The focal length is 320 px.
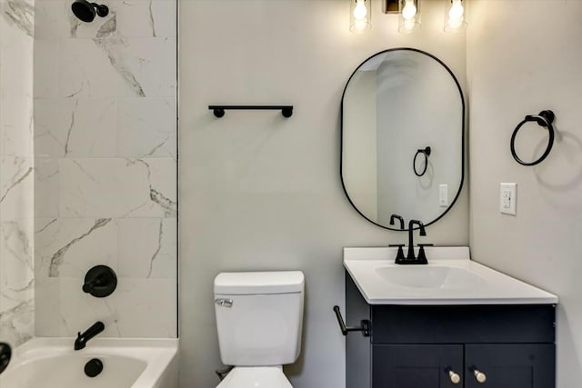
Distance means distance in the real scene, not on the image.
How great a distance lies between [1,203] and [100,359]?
2.69 ft

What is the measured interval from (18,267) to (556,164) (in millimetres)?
2211

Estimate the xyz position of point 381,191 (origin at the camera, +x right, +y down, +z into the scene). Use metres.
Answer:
(0.45, -0.01, 1.58)

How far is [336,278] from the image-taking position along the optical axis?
160cm

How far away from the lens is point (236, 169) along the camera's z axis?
158cm

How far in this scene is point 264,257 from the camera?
1.59 meters

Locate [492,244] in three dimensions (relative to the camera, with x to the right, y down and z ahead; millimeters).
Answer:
(888, 225, 1413)

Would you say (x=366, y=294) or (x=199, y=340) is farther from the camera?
(x=199, y=340)

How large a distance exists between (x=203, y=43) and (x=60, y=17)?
2.27ft

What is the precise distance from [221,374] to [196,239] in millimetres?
655

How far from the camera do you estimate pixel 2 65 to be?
1.39m

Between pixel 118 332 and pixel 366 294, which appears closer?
pixel 366 294

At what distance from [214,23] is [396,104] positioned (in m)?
0.99

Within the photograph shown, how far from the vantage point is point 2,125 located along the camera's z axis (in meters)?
1.39

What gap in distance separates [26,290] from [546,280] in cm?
217

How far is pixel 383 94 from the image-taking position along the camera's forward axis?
158 cm

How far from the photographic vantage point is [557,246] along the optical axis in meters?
1.04

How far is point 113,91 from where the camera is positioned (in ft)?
5.10

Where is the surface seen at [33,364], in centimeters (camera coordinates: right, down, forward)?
(-117, 77, 145)

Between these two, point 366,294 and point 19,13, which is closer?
point 366,294

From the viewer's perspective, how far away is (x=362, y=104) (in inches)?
62.2
